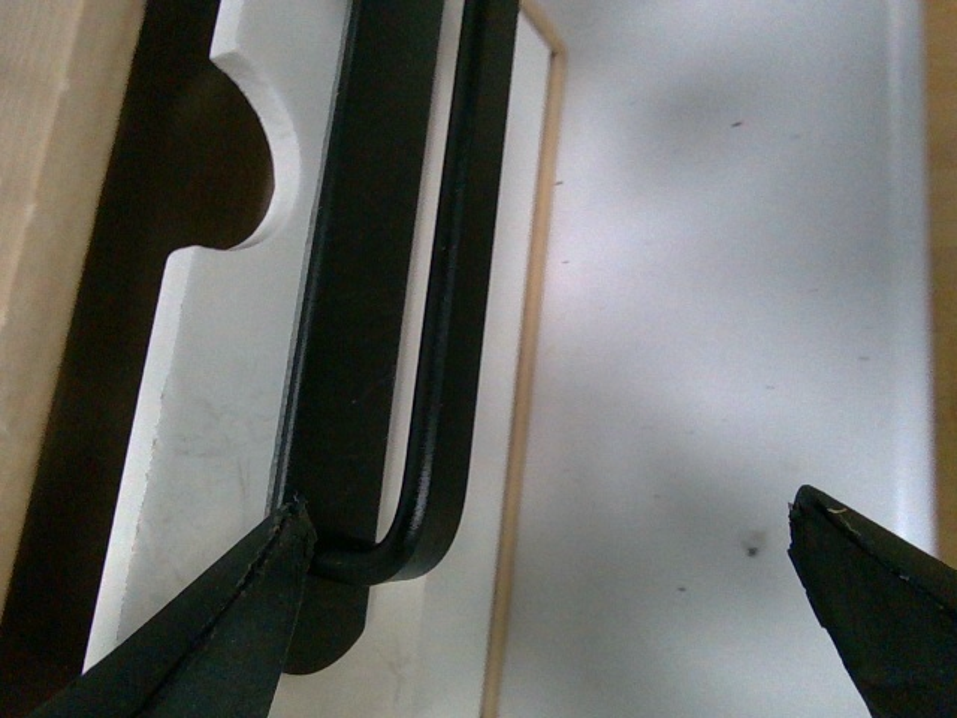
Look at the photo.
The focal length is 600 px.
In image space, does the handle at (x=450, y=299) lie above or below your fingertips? above
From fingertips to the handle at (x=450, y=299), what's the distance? approximately 4.1 cm
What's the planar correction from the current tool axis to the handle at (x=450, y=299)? 1.4 cm to the left / 2.2 cm up
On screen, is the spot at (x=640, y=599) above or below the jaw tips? below
